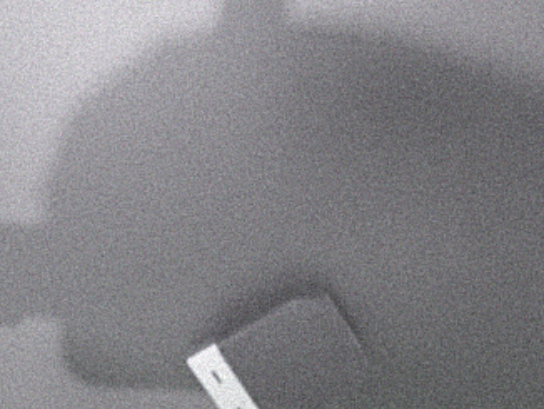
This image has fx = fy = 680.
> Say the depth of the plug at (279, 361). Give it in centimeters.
17.3 cm, roughly.
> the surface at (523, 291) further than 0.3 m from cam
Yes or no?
No
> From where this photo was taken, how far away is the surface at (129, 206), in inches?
Somewhere near 6.7 in.
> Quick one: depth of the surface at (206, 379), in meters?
The camera is 0.176 m from the surface at (206, 379).
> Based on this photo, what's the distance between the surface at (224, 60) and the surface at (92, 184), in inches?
It's about 1.8 in.
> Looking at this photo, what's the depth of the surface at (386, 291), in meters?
Estimated at 0.181 m.
